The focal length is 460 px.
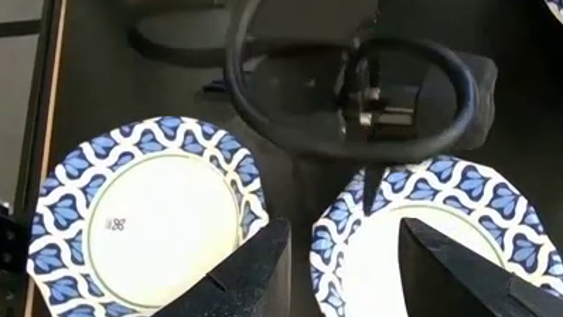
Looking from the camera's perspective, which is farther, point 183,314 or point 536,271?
point 536,271

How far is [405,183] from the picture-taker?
37.4 cm

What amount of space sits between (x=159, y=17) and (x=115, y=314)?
31.2 centimetres

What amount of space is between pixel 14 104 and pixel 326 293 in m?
1.382

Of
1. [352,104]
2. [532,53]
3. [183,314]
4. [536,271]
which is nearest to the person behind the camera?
[183,314]

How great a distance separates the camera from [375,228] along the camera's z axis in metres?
0.382

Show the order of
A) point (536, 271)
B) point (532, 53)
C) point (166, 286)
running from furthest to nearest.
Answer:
point (532, 53), point (166, 286), point (536, 271)

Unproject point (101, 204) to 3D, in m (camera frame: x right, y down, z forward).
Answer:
(-0.154, 0.039, 0.404)

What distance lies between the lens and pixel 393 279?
0.364 m

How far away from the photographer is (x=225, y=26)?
19.47 inches

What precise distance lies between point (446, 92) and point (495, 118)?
0.201 meters

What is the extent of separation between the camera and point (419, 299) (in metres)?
0.089

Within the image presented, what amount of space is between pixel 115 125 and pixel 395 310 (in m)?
0.307

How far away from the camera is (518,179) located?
39.6cm

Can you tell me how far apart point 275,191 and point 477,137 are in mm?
205

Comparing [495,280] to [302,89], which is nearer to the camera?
[495,280]

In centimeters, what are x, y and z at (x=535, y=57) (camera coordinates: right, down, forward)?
(25.8, -10.3, 44.9)

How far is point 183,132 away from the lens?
397 mm

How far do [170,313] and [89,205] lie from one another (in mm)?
365

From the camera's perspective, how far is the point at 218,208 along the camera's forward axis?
0.397m

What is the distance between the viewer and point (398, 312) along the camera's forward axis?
1.153ft

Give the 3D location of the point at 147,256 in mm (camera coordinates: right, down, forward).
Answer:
(-110, 82, 388)
